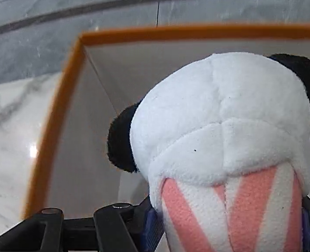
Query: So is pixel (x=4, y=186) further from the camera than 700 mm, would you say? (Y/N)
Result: N.
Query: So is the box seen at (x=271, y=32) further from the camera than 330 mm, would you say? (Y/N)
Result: N.
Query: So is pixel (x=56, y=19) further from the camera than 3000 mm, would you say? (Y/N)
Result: N.
